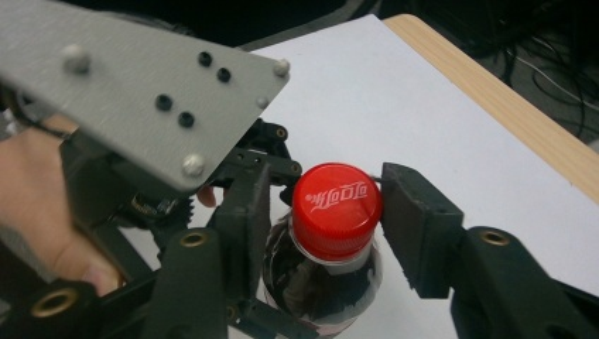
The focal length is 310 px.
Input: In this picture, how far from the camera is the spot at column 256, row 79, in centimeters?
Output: About 8.5 cm
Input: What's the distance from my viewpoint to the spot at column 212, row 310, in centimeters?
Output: About 5.9 cm
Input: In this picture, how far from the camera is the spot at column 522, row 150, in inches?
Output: About 15.0 in
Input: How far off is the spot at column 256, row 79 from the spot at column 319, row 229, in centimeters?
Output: About 4.4 cm
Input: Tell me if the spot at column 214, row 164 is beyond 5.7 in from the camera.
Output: No
